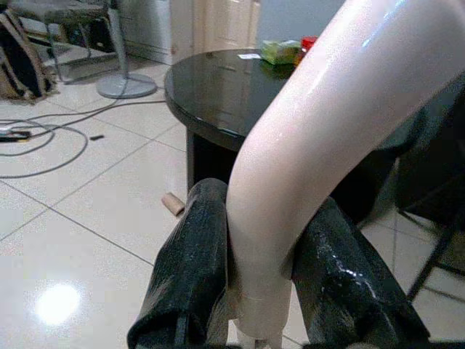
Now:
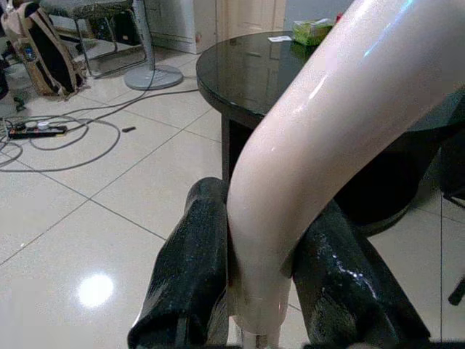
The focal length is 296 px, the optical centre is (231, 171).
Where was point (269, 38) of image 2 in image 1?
[239, 55]
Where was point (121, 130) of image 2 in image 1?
[89, 138]
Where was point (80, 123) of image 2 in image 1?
[45, 129]
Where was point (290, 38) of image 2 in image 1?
[260, 56]
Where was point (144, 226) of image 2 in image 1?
[107, 237]
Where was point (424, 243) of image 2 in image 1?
hidden
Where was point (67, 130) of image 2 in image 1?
[30, 136]
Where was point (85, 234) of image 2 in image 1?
[43, 244]
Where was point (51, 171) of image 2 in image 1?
[10, 178]
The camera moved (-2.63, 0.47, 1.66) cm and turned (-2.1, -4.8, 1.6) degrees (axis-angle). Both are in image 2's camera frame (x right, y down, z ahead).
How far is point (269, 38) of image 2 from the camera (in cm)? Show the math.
In image 1: (239, 55)
Lens distortion: small
Corrected for the turn = (239, 55) rotated by (2.1, 4.8, -1.6) degrees = (261, 41)
Parallax in x = 261 - 269 = -8 px, too small to triangulate
Estimated depth ~ 103.9 cm
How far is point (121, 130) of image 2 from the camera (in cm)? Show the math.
In image 1: (89, 138)
Lens distortion: small
Corrected for the turn = (89, 138) rotated by (2.1, 4.8, -1.6) degrees = (117, 132)
Parallax in x = 117 - 121 = -4 px, too small to triangulate
Estimated depth ~ 131.8 cm
